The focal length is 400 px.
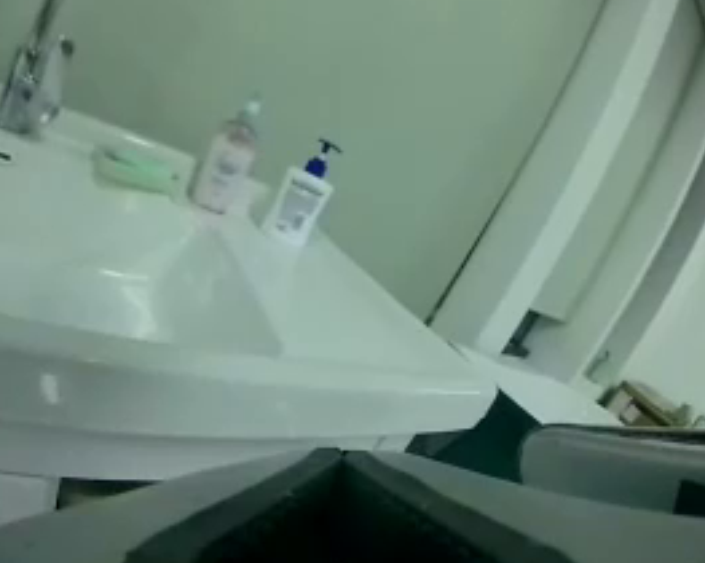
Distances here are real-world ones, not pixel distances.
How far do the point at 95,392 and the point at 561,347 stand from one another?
227.8cm

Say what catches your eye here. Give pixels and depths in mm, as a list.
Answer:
- tap (25, 87): 371 mm

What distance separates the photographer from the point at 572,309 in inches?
80.25

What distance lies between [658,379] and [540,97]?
132.22 inches

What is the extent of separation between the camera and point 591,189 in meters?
1.28

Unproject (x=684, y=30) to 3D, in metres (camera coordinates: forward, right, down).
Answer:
(1.466, 1.660, -1.203)

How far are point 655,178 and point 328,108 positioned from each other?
1.89 metres

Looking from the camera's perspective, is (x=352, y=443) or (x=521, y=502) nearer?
(x=521, y=502)

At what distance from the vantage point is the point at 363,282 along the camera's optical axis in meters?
0.56

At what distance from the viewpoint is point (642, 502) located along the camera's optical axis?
3.45 inches

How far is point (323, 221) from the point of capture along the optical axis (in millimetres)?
1044

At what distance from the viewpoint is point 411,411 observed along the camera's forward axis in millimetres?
322

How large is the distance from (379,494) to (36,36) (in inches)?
22.79

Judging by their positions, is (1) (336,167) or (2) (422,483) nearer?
(2) (422,483)

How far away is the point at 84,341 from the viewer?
17.3 centimetres

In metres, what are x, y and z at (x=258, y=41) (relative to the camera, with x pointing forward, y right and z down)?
(0.733, -0.190, -0.491)

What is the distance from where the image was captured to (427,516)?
7.1 cm
